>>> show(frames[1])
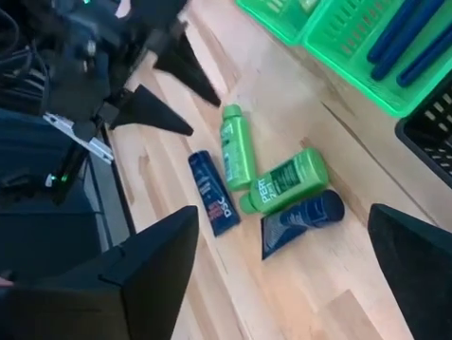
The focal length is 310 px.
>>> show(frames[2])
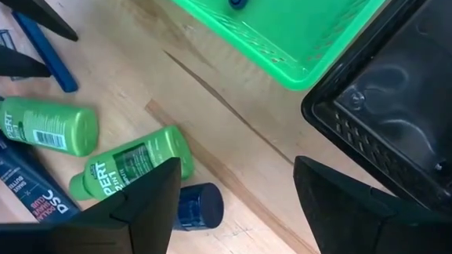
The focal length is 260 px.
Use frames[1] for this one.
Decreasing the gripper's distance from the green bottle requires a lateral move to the right.
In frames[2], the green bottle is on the left.
